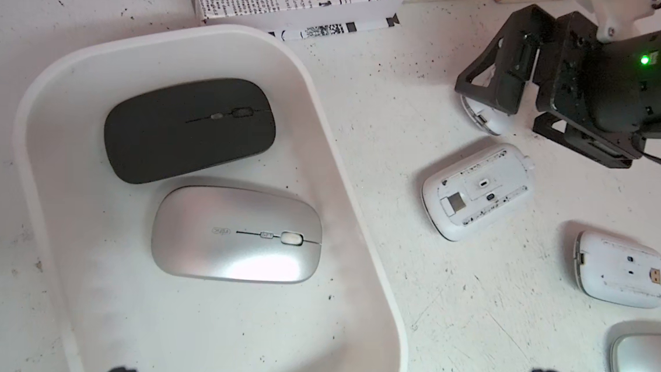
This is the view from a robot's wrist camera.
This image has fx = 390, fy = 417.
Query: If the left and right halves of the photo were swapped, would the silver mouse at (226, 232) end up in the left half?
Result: no
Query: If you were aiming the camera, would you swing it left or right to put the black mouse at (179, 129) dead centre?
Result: left
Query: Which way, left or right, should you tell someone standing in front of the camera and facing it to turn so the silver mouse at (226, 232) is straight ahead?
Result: right
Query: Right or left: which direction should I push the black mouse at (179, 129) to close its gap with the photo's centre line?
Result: right
